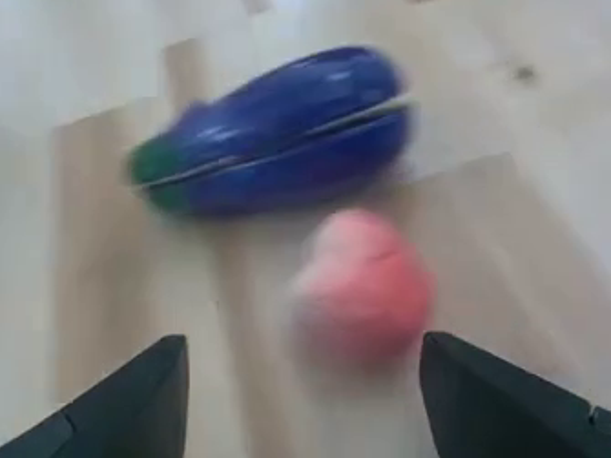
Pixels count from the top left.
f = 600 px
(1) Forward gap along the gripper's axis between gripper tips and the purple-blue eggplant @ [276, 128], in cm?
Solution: 4.5
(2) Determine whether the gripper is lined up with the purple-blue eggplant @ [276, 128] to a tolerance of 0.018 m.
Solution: No.
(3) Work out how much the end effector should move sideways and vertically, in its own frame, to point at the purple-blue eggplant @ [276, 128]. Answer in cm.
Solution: left 0.5, then up 3.4
